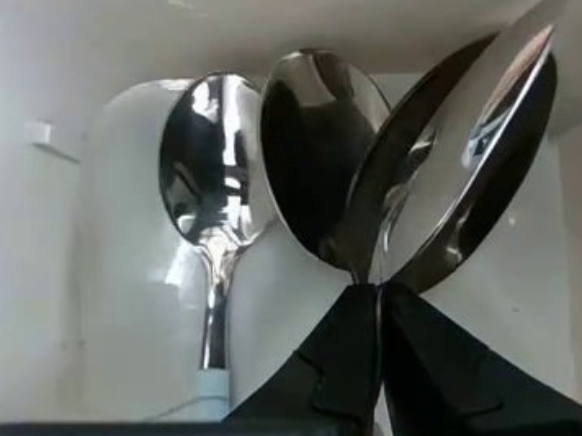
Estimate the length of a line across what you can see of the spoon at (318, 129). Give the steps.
Real span: about 4.1 cm
Opposite edges: (293, 235), (337, 55)
Span in the image = sqrt((337 - 293)^2 + (235 - 55)^2) = 185 px
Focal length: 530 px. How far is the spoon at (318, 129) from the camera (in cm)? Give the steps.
Depth = focal length * real span / span in the image = 530 * 4.1 / 185 = 11.7 cm
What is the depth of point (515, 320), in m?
0.13
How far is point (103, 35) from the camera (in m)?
0.13
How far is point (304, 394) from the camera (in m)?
0.06
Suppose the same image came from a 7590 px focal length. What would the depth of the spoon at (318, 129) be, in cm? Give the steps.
Depth = focal length * real span / span in the image = 7590 * 4.1 / 185 = 168.2 cm
